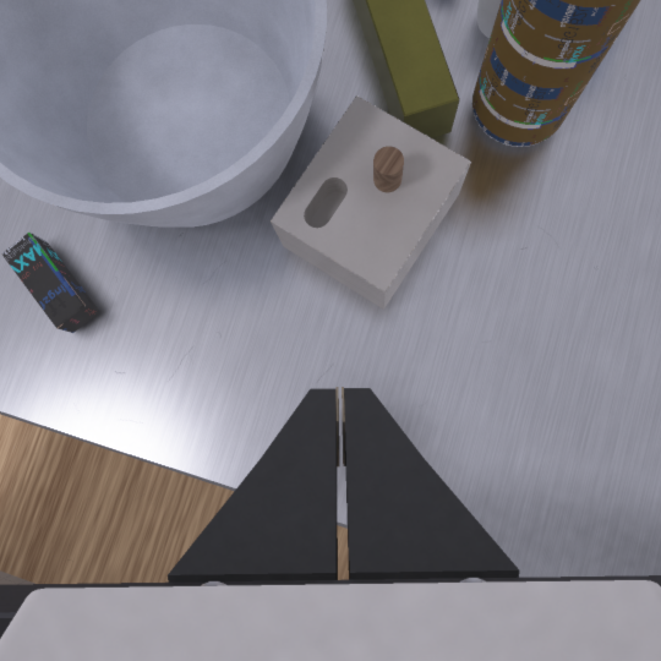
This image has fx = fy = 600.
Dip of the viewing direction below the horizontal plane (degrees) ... 81
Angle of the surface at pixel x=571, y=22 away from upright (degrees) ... 0
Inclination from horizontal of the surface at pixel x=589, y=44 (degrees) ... 90
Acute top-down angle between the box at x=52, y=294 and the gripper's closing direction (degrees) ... 51
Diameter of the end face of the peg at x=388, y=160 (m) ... 0.014
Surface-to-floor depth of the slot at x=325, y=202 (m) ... 0.019
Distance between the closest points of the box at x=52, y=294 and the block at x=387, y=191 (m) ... 0.110
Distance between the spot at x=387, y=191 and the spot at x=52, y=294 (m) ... 0.187
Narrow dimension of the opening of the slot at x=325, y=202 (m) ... 0.013
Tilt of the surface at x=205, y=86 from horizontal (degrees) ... 0
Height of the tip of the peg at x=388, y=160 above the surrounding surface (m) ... 0.021
